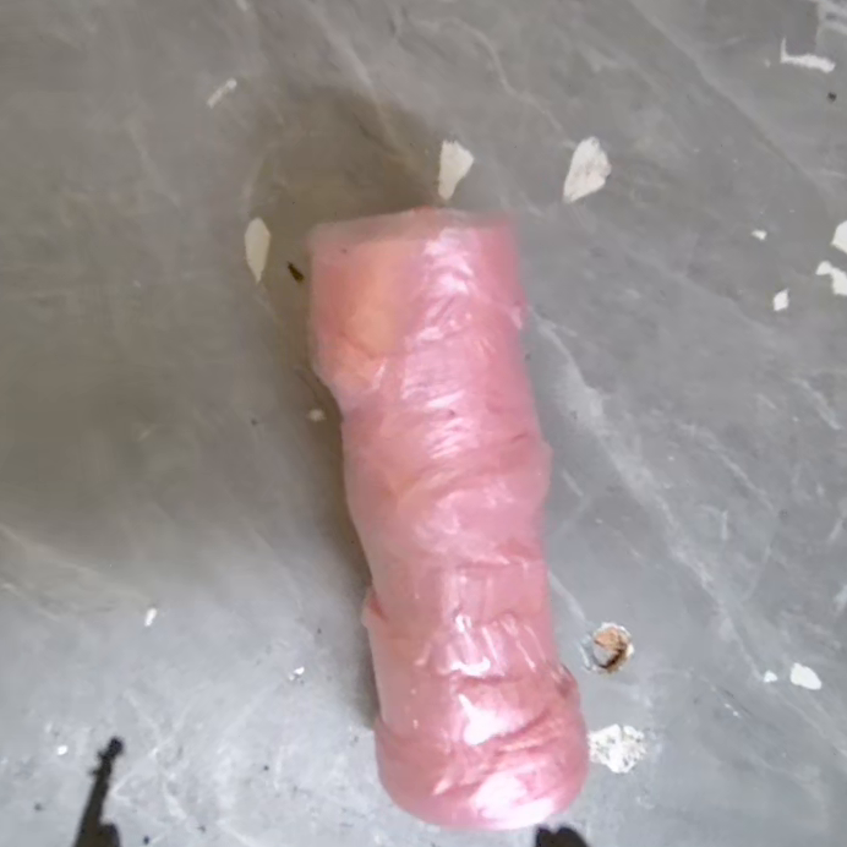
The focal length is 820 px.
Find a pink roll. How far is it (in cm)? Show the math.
Location: (414, 276)
Opposite edges: (401, 213), (498, 829)
Span in pixels = √((498 - 401)² + (829 - 213)²) = 624 px
Physical span ≈ 9.9 cm
Distance from the camera = focal length · physical span / span in pixels = 820 · 9.9 / 624 = 13.0 cm
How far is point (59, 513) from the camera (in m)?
0.16
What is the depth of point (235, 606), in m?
0.17
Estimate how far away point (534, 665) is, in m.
0.15
